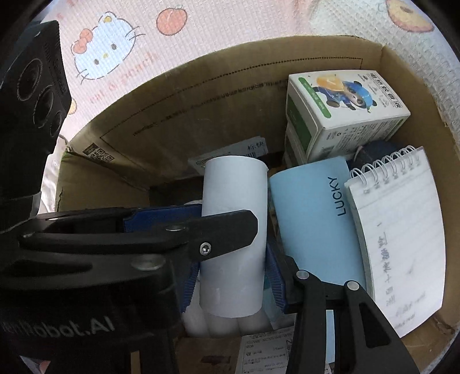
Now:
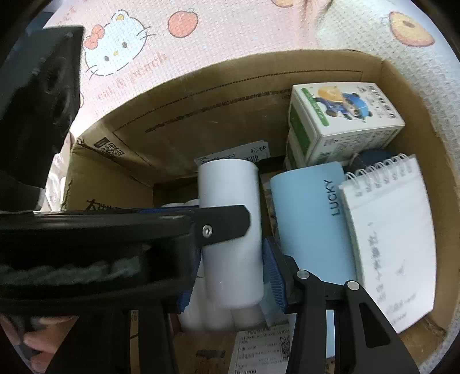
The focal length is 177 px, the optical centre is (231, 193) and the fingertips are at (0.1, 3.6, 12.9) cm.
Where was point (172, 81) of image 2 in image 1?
[159, 78]
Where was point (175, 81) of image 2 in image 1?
[162, 77]
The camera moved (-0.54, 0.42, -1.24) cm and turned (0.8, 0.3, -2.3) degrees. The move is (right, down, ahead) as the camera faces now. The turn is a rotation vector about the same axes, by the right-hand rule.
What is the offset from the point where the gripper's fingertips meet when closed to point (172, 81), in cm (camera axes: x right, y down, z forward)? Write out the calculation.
Match in image 1: (159, 78)
Lens distortion: too large to triangulate
Estimated depth ≈ 11.4 cm
Right of the camera ≈ -4.6 cm
Down from the camera ≈ -8.8 cm
Offset = (right, down, depth) − fingertips = (-4.6, -8.8, 11.4) − (0.1, 3.6, 12.9) = (-4.7, -12.4, -1.5) cm
Would the fingertips close on that exact spot? no
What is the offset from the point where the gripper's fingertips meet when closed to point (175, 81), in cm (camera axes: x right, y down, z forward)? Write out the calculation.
Match in image 1: (162, 77)
Lens distortion: too large to triangulate
Estimated depth ≈ 11.3 cm
Right of the camera ≈ -4.4 cm
Down from the camera ≈ -8.7 cm
Offset = (right, down, depth) − fingertips = (-4.4, -8.7, 11.3) − (0.1, 3.6, 12.9) = (-4.5, -12.3, -1.6) cm
Would the fingertips close on that exact spot? no
